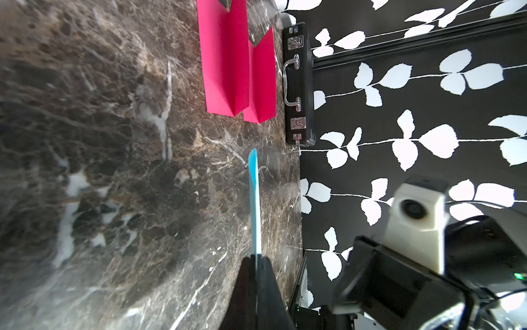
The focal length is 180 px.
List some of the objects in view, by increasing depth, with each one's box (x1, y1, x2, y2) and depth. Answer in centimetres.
1. pink folded paper: [197, 0, 276, 123], 20.4 cm
2. black briefcase: [282, 23, 316, 146], 48.1 cm

